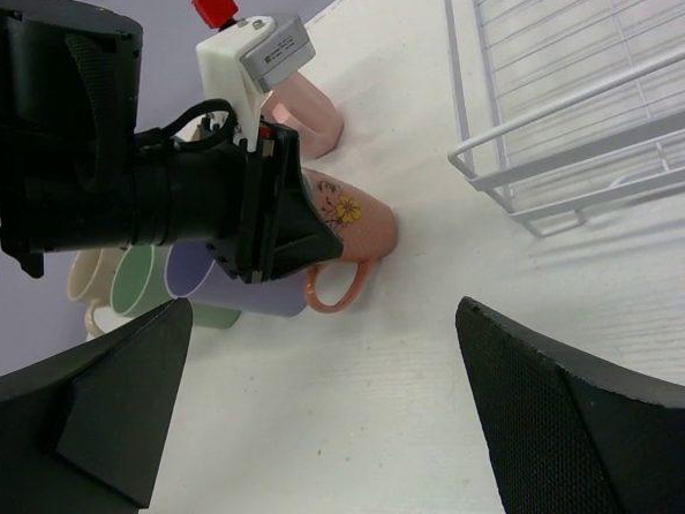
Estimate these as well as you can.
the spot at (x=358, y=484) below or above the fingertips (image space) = below
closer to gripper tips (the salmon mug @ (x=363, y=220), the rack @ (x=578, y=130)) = salmon mug
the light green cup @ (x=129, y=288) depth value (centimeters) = 50.9
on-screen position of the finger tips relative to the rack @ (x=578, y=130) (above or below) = below
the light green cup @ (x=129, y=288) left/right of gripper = left
